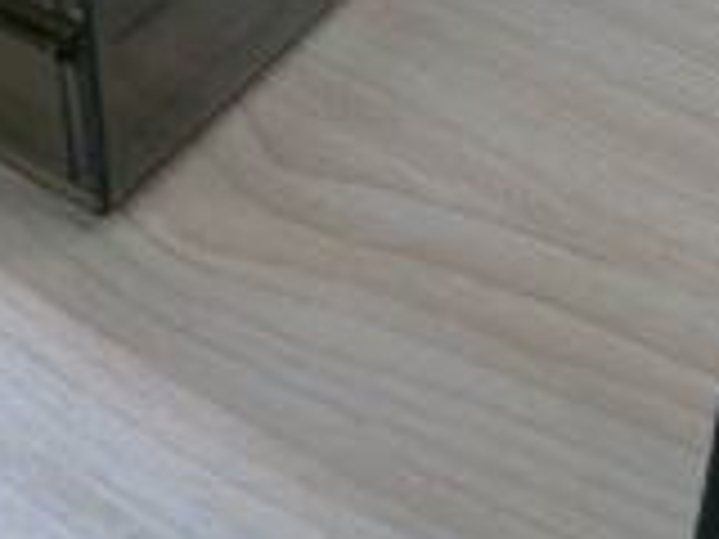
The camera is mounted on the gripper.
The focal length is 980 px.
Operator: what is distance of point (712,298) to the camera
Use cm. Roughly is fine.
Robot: 18 cm
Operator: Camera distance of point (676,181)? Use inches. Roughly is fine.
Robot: 8 in
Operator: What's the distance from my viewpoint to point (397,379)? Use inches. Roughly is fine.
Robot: 6 in
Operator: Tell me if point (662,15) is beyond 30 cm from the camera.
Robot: Nope
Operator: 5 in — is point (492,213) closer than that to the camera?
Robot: Nope
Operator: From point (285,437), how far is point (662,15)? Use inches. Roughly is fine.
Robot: 5 in
